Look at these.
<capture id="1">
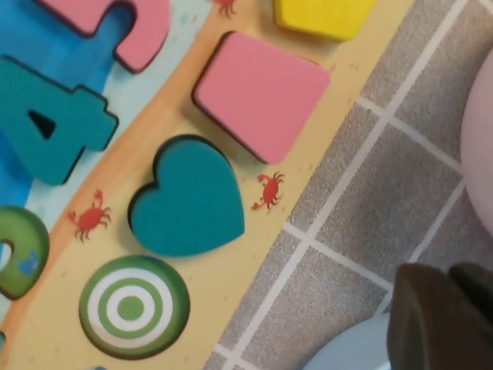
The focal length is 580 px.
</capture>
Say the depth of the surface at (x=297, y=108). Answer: Its depth is about 0.174 m.
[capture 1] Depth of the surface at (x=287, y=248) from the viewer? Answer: Estimated at 0.195 m.
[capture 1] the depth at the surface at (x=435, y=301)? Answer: Roughly 0.097 m.
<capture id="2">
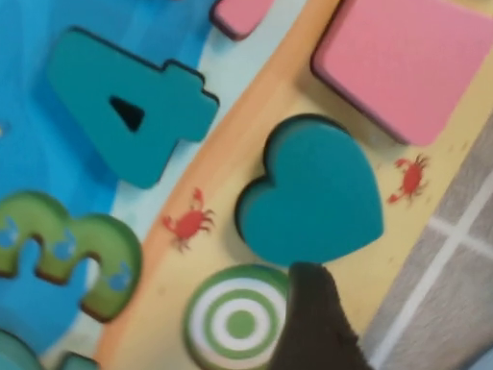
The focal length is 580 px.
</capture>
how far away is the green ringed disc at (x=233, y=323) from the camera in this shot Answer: I'd say 0.155 m.
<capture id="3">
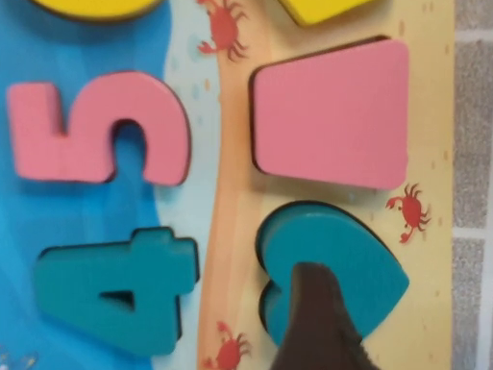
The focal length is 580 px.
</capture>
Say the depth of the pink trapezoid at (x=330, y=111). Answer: Somewhere near 0.128 m.
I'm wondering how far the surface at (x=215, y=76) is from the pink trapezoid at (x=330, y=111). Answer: Roughly 0.027 m in a straight line.
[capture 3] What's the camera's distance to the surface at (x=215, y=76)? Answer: 0.131 m from the camera.
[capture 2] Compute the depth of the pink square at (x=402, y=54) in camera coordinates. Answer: Estimated at 0.131 m.
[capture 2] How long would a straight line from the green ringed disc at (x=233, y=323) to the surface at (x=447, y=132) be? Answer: I get 0.073 m.
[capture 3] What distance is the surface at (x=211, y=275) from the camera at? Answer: Depth: 0.141 m.
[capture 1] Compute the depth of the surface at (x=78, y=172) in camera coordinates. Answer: Its depth is about 0.172 m.
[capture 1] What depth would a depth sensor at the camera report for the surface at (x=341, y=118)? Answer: Somewhere near 0.186 m.
